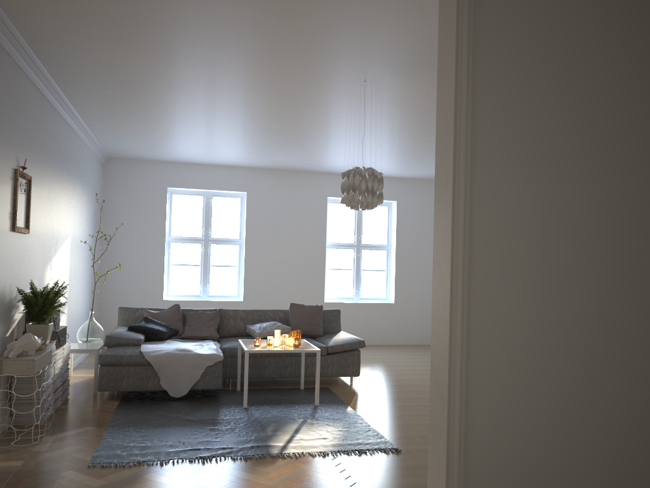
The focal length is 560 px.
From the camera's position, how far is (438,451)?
195cm

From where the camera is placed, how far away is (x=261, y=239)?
8893mm

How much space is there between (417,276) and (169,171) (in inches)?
172

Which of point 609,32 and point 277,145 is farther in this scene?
point 277,145

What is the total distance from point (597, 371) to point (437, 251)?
2.38 feet

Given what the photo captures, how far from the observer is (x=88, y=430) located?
412 cm

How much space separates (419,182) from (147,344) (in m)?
5.68

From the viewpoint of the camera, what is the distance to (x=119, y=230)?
8395 mm

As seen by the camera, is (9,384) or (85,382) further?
(85,382)

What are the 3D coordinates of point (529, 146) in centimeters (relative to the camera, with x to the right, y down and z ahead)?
(72, -37, 198)

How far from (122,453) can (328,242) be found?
6.09 m

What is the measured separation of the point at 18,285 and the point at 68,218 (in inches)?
73.2

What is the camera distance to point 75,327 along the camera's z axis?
6734mm

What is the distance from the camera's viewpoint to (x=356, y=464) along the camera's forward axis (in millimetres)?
3567

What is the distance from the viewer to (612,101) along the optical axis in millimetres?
2070

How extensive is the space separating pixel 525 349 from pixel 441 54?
109cm

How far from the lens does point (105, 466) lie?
3.38 m

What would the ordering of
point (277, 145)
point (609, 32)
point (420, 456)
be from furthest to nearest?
point (277, 145) → point (420, 456) → point (609, 32)

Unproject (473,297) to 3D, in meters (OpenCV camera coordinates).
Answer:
(0.51, 0.15, 1.92)

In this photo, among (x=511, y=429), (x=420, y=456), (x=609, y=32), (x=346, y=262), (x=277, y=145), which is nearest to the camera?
(x=511, y=429)

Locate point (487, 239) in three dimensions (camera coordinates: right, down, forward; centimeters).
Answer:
(56, -5, 194)

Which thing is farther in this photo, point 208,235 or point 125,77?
point 208,235

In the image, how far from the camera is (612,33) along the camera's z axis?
81.8 inches
